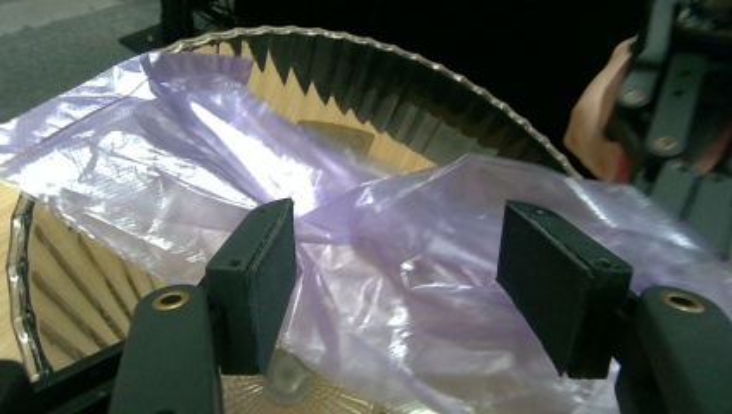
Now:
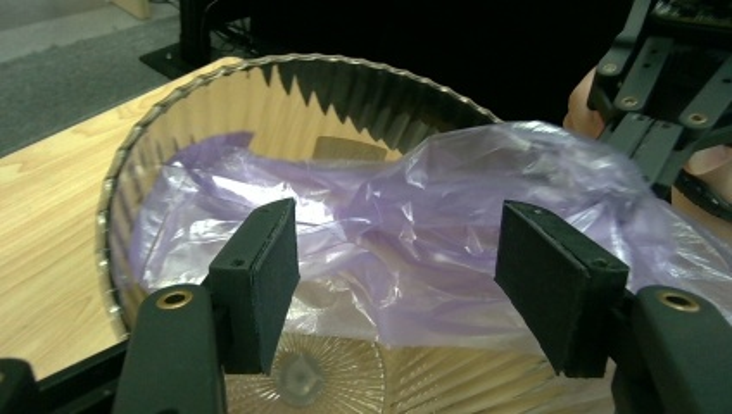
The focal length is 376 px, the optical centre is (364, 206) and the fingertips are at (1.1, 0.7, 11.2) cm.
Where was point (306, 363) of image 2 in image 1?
[294, 359]
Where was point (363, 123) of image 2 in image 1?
[348, 104]
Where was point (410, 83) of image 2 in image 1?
[397, 60]
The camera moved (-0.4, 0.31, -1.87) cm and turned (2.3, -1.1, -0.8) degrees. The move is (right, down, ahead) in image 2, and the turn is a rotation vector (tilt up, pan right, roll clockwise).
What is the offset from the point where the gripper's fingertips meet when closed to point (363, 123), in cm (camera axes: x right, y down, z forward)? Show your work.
In image 1: (348, 104)
Lens distortion: small
Without the rotation = (348, 104) rotated by (-2.3, 1.1, 0.8) degrees = (357, 120)
Shift in x = 357 − 363 = -6 px, too small to triangulate
Estimated depth ≈ 23.3 cm
Right of the camera = (x − centre x) × depth / focal length = (363 − 364) × 23.3 / 376 = -0.1 cm
Down from the camera = (y − centre y) × depth / focal length = (123 − 206) × 23.3 / 376 = -5.1 cm
Offset = (right, down, depth) − fingertips = (-0.1, -5.1, 23.3) − (1.1, 0.7, 11.2) = (-1.2, -5.8, 12.1) cm
Would closing now pinch that exact spot? no
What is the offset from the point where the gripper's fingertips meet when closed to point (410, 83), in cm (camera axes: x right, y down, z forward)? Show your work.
In image 1: (397, 60)
Lens distortion: small
Without the rotation = (397, 60) rotated by (-2.3, 1.1, 0.8) degrees = (406, 77)
Shift in y = 77 − 83 = -6 px, too small to triangulate
Estimated depth ≈ 21.8 cm
Right of the camera = (x − centre x) × depth / focal length = (410 − 364) × 21.8 / 376 = 2.7 cm
Down from the camera = (y − centre y) × depth / focal length = (83 − 206) × 21.8 / 376 = -7.1 cm
Offset = (right, down, depth) − fingertips = (2.7, -7.1, 21.8) − (1.1, 0.7, 11.2) = (1.6, -7.8, 10.6) cm
Would closing now pinch that exact spot? no
